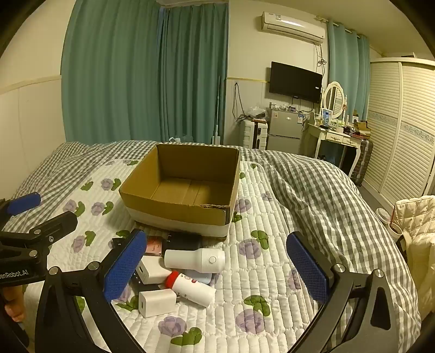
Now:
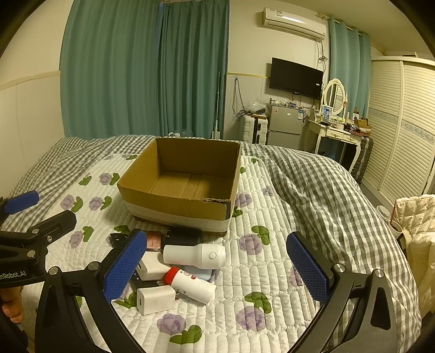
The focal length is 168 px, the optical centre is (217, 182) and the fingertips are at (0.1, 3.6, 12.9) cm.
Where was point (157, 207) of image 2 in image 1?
[158, 213]
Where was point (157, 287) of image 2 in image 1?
[158, 291]
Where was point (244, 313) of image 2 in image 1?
[244, 316]
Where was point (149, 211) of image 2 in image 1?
[150, 217]
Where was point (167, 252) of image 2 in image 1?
[168, 257]
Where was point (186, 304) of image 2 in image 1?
[186, 307]
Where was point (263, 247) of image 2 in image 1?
[262, 251]
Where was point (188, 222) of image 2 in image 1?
[189, 227]
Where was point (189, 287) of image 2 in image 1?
[189, 290]
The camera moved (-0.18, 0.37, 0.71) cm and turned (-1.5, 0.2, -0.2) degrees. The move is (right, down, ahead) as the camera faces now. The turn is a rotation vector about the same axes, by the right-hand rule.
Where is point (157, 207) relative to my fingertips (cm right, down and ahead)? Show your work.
Match in image 1: (158, 213)
Lens distortion: small
Without the rotation = (158, 213) rotated by (1.5, -0.2, 0.2) degrees = (158, 208)
Shift in x = 158 - 157 = 1 px, too small to triangulate
Depth ≈ 28.1 cm
Right of the camera ≈ -10.6 cm
Down from the camera ≈ 4.5 cm
Offset = (right, down, depth) - fingertips = (-10.6, 4.5, 28.1) - (0.1, 3.6, 12.9) = (-10.7, 0.9, 15.2) cm
If I closed now, would that point be between the fingertips? no
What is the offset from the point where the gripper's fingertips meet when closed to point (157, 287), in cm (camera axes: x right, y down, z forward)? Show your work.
Match in image 1: (158, 291)
Lens distortion: too large to triangulate
Depth ≈ 19.3 cm
Right of the camera ≈ -8.6 cm
Down from the camera ≈ 15.1 cm
Offset = (right, down, depth) - fingertips = (-8.6, 15.1, 19.3) - (0.1, 3.6, 12.9) = (-8.7, 11.5, 6.4) cm
If I closed now, would that point be between the fingertips? no
